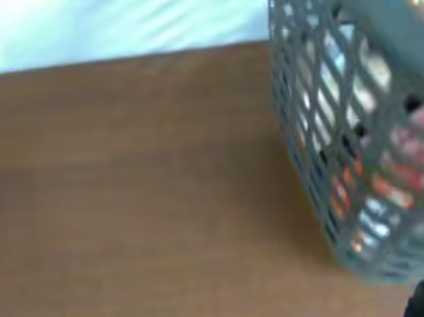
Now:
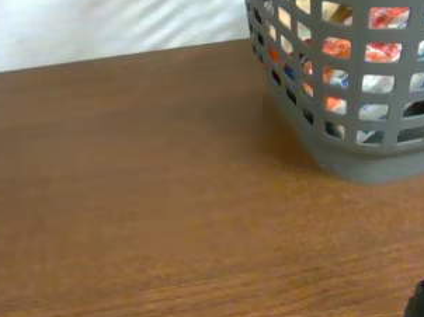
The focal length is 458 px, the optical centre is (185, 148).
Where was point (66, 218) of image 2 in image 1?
[89, 310]
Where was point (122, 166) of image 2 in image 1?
[138, 240]
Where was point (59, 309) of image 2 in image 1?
out of view
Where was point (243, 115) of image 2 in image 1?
[257, 172]
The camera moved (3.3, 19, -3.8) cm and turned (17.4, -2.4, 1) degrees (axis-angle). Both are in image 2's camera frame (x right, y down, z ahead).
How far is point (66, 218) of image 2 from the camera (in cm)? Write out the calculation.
In image 1: (89, 310)
Lens distortion: small
Corrected for the turn = (89, 310) rotated by (-17.4, 2.4, -1) degrees = (98, 491)
Parallax in y = 491 - 218 = 273 px
Pixels from centre = 491 - 148 = 343 px
Depth = (focal length · move down - pixels from centre · move ahead) / parallax = (458 · 19 - 343 · (-3.8)) / 273 = (8702 - (-1303.4)) / 273 = 10005.4 / 273 = 36.6 cm
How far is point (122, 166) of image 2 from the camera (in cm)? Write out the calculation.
In image 1: (138, 240)
Lens distortion: small
Corrected for the turn = (138, 240) rotated by (-17.4, 2.4, -1) degrees = (156, 399)
Parallax in y = 399 - 166 = 233 px
Pixels from centre = 399 - 148 = 251 px
Depth = (focal length · move down - pixels from centre · move ahead) / parallax = (458 · 19 - 251 · (-3.8)) / 233 = (8702 - (-953.8)) / 233 = 9655.8 / 233 = 41.4 cm
